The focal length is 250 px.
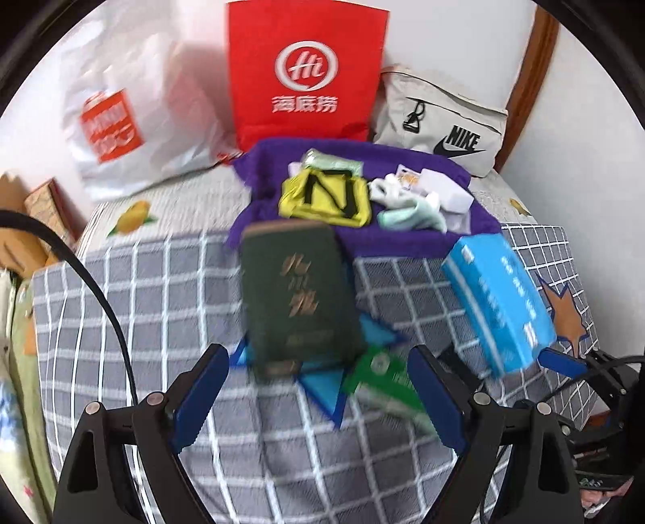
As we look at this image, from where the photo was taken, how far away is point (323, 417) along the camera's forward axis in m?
0.182

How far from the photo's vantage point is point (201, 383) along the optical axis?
8.1cm

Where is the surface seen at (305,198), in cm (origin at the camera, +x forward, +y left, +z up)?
(26.8, 1.4, 9.2)

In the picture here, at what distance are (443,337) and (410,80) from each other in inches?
16.16

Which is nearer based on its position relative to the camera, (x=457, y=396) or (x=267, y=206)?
(x=457, y=396)

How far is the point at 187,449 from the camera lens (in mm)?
149

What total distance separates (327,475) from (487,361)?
0.203m

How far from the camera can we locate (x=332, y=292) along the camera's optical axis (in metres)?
0.177

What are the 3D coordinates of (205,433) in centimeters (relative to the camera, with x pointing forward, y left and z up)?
(15.9, 9.2, -12.5)

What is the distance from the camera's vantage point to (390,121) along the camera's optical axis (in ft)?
1.171

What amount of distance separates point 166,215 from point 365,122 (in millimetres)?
340

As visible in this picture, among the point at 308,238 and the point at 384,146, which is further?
the point at 384,146

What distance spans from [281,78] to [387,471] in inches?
18.87

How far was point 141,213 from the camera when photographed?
11.06 inches

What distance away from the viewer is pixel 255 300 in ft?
0.556

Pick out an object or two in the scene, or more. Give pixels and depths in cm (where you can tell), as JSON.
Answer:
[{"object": "light blue tissue pack", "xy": [500, 306], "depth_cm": 19.4}, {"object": "pale fabric pouch", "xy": [439, 120], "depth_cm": 33.5}, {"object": "glossy green sachet", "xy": [383, 379], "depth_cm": 20.1}, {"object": "fuzzy purple cloth", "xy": [363, 238], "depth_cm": 24.5}, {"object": "crinkled white plastic bag", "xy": [133, 117]}, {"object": "dark green rectangular pack", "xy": [298, 294], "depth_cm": 17.3}]

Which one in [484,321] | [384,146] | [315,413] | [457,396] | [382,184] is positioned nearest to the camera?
[457,396]

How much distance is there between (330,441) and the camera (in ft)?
0.562
